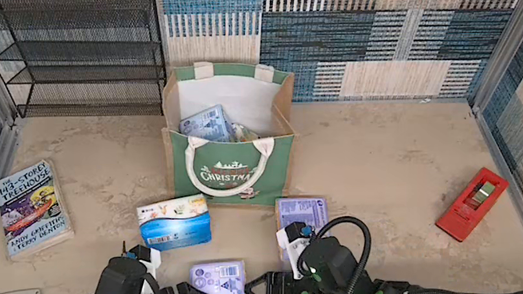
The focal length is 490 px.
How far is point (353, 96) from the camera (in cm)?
127.0
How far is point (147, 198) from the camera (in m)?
1.062
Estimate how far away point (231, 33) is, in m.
1.117
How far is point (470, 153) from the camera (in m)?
1.141
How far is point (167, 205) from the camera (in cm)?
93.9
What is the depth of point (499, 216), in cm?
103.4
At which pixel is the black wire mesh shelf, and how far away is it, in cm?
(61, 38), 111.7 cm
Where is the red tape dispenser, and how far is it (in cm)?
(479, 195), 97.9 cm
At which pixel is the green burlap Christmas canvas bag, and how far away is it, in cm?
(228, 132), 100.2 cm
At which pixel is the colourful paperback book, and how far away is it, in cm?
(34, 216), 100.7 cm
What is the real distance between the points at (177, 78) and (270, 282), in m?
0.443
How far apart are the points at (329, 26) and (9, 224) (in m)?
0.808
